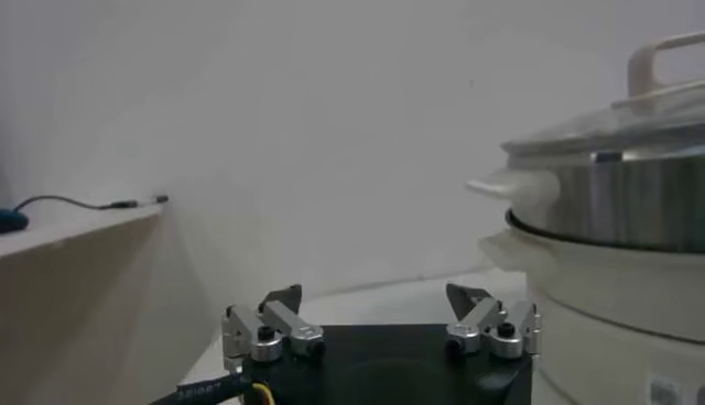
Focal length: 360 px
Going by depth from the camera, is the steamer located at (617, 208) the nearer one relative to the spot at pixel (57, 86)? Return a boolean. -> True
For the spot at pixel (588, 164) and the spot at pixel (19, 72), which is farther from the camera? -> The spot at pixel (19, 72) is the farther one.
Estimate the camera's range to the spot at pixel (486, 179). (in centimeters) -> I'd say 30.8 cm.
Tell me how far into the scene the spot at pixel (8, 200) sits, measured from the camera. (in centimeters) -> 62.1 cm or so.
